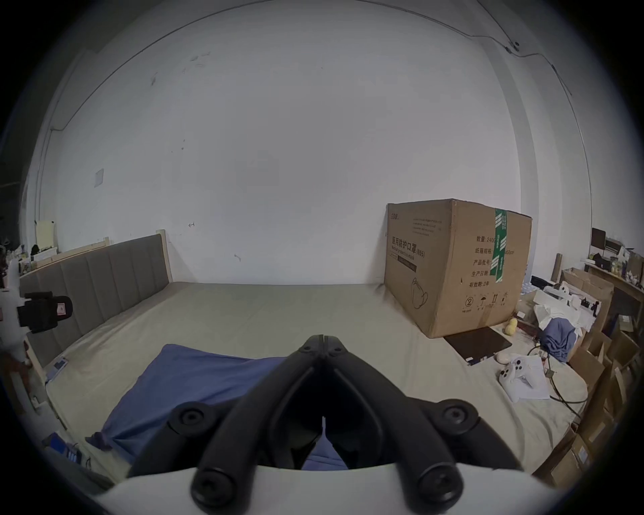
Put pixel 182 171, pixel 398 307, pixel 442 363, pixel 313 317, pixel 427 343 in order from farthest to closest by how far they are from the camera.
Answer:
pixel 182 171
pixel 398 307
pixel 313 317
pixel 427 343
pixel 442 363

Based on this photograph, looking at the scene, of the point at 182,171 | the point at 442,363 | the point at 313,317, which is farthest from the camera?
the point at 182,171

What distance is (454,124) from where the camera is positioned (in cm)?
91.7

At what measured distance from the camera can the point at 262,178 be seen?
1026mm

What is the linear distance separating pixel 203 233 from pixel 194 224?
9.8 cm

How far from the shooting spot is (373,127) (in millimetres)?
957

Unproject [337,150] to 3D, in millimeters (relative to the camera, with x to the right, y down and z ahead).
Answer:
(93, -627, 996)

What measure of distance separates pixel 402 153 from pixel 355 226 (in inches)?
21.84

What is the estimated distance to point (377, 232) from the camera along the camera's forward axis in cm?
111.7

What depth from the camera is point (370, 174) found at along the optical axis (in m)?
1.033

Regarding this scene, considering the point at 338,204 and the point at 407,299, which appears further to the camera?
the point at 338,204

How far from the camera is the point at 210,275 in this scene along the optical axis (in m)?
1.146

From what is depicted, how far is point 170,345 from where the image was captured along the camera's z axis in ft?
1.581

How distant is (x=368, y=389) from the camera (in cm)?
6.0

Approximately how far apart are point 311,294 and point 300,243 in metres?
0.311

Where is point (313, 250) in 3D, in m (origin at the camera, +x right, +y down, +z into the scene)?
(-0.048, -0.042, 1.132)

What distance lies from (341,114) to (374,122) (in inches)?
8.09

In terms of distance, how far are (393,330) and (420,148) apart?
3.556 feet

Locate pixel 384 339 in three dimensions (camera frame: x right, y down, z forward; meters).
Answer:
(0.220, 0.286, 0.609)

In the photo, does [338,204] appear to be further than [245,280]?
No

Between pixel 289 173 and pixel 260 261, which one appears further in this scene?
pixel 260 261

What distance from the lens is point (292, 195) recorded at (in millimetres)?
1055

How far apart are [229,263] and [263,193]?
49.0 cm
